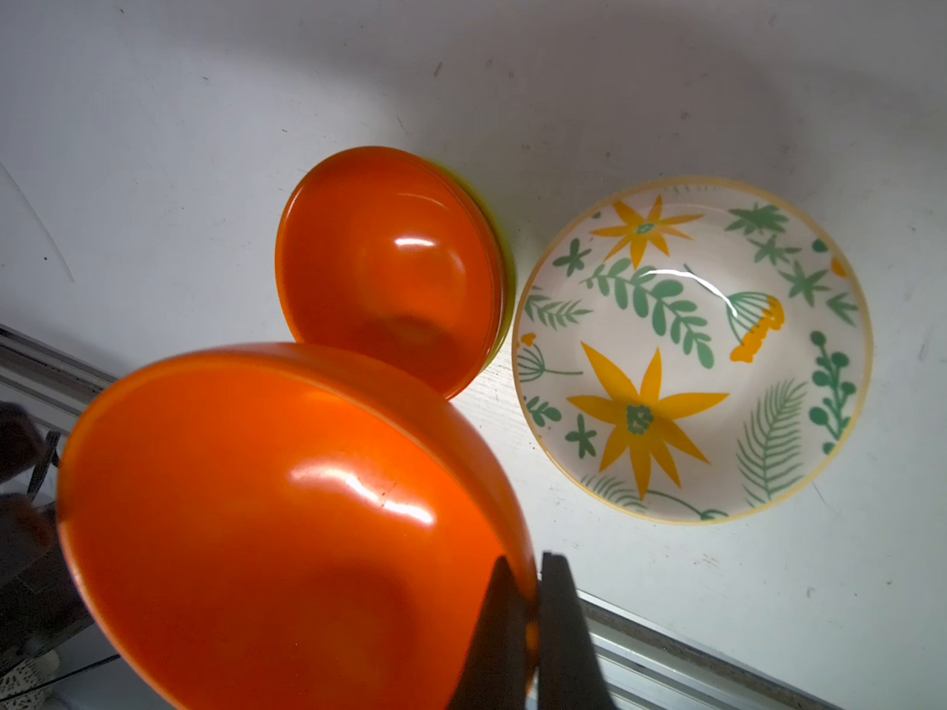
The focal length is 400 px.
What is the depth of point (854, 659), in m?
0.260
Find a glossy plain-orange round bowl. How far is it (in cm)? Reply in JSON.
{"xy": [288, 509], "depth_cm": 12.2}
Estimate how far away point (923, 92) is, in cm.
17.8
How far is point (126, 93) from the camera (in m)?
0.273
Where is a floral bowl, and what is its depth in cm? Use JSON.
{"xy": [695, 348], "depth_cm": 18.6}
